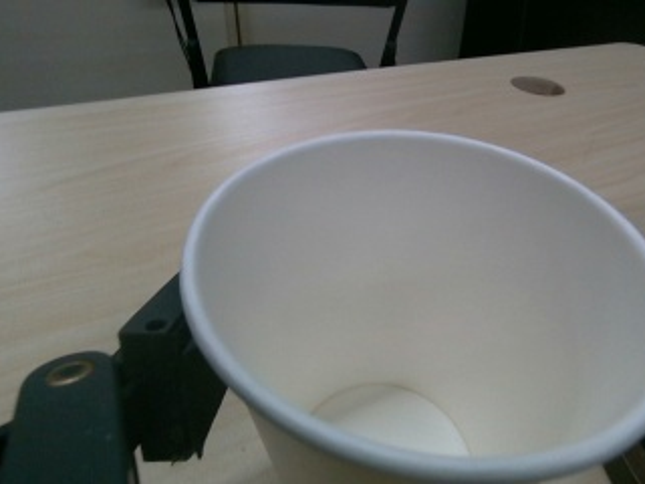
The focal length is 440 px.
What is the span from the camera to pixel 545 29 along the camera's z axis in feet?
4.13

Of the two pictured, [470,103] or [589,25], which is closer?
[470,103]

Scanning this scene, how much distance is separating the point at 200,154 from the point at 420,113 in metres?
0.17

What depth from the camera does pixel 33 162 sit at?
0.27 metres

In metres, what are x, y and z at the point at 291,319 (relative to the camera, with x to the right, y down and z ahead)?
(-0.007, 0.017, 0.099)

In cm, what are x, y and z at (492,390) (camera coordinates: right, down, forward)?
(4.0, 3.5, 9.9)

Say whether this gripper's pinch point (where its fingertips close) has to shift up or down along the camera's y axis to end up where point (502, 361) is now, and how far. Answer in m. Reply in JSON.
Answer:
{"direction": "down", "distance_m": 0.020}

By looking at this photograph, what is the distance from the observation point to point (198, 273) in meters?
0.07

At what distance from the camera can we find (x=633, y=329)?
0.199 ft

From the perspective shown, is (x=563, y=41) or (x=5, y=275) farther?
(x=563, y=41)

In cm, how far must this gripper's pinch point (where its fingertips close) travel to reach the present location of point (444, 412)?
4.8

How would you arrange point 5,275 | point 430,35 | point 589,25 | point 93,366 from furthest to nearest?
1. point 430,35
2. point 589,25
3. point 5,275
4. point 93,366

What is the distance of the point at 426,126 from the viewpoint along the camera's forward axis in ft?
1.03

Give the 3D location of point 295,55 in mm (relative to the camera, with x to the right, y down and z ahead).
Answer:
(-69, -489, 1156)

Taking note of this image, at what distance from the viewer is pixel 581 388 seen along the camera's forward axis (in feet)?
0.23

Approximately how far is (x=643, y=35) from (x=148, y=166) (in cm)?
125.1

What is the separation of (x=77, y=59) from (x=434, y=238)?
1.41 metres

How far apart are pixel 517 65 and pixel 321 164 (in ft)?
1.40

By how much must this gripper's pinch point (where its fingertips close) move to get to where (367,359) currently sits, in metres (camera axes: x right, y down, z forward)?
(-0.006, 0.027, 0.015)

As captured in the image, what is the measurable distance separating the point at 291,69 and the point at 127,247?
959mm

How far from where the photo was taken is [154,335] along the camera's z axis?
68 millimetres

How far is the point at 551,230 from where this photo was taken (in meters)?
0.08

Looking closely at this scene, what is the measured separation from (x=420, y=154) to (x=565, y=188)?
0.03 metres

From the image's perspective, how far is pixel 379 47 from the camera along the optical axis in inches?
60.72

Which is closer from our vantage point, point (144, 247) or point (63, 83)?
point (144, 247)

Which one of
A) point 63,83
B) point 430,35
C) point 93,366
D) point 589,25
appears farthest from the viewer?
point 430,35

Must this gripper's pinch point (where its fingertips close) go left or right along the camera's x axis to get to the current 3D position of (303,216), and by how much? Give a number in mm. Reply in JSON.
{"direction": "left", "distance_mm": 23}
